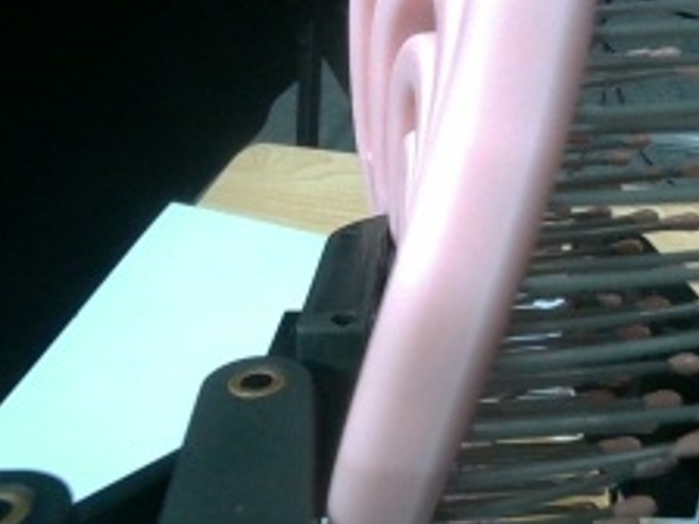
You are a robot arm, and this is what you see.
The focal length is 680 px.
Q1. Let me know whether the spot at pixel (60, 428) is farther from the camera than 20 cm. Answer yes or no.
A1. yes

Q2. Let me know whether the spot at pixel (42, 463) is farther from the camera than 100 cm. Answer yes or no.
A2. no

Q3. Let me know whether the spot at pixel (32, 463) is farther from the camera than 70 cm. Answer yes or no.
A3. no

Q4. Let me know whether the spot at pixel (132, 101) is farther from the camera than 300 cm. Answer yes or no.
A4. no

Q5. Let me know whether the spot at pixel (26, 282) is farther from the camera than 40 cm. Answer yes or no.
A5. yes

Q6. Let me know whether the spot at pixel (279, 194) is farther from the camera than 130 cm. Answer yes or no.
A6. no

